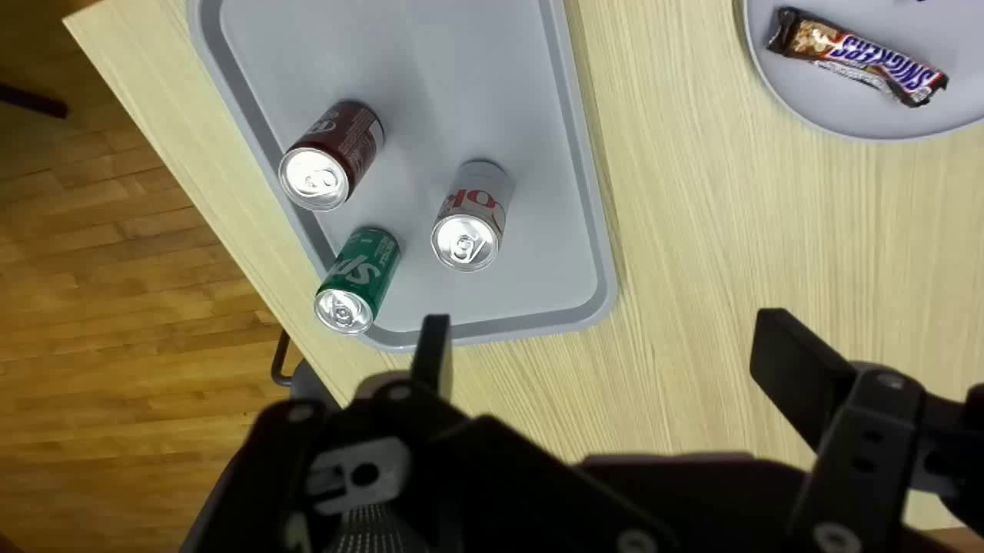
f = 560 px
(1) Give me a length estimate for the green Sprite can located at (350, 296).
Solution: Judging from the image, the green Sprite can located at (350, 296) is about 0.112 m long.
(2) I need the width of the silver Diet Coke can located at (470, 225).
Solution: To grasp the silver Diet Coke can located at (470, 225), the gripper must open about 0.053 m.
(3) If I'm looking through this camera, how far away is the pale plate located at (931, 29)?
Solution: As far as I can tell, the pale plate located at (931, 29) is 0.417 m from the camera.
